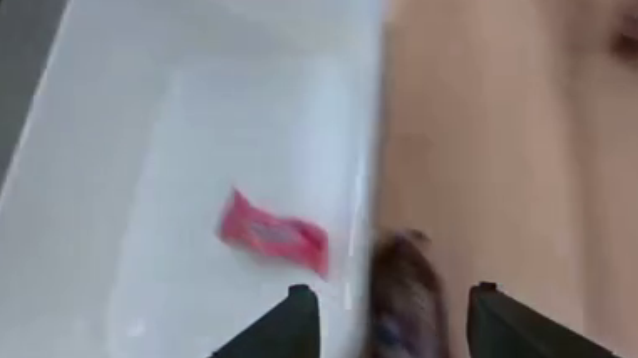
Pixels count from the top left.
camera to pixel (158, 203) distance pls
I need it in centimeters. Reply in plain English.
Its depth is about 28.4 cm.
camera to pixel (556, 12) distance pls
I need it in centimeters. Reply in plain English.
Its depth is about 30.4 cm.
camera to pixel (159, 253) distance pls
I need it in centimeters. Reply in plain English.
Its depth is about 27.1 cm.
